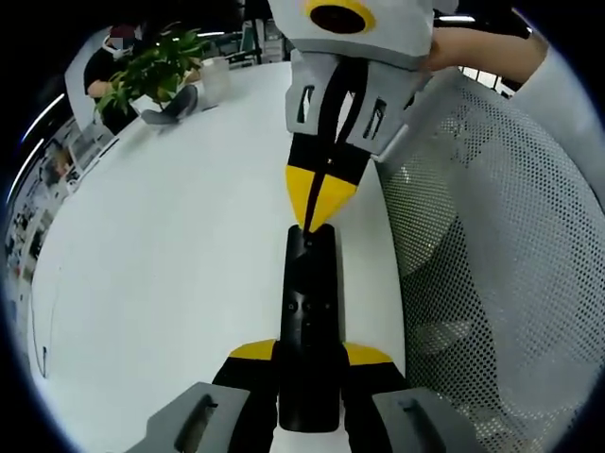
Query: From the camera, how far is the spot at pixel (369, 116)?
A: 0.159 m
B: 0.095 m
Result: B
Query: The white desk at (171, 264) is how far from the camera?
A: 0.096 m
B: 0.157 m
Result: B
Query: Give me the range from the camera to the black remote control at (310, 321).
A: 0.114 m
B: 0.062 m
Result: A
Query: How far back from the lens is the spot at pixel (389, 91)?
A: 0.042 m
B: 0.160 m
C: 0.082 m
D: 0.310 m
Result: C
Query: Can you estimate how far the white desk at (171, 264) is from the black remote control at (310, 321)?
A: 0.145 m
B: 0.211 m
Result: A
Query: Find the depth of the spot at pixel (248, 170).
A: 0.434 m
B: 0.224 m
Result: B
Query: How far away from the viewer does the spot at pixel (184, 206) sit?
A: 0.196 m
B: 0.343 m
Result: A
Query: Of the spot at pixel (290, 109) and the spot at pixel (343, 243), which sits deeper in the scene?
A: the spot at pixel (343, 243)
B: the spot at pixel (290, 109)
Result: A
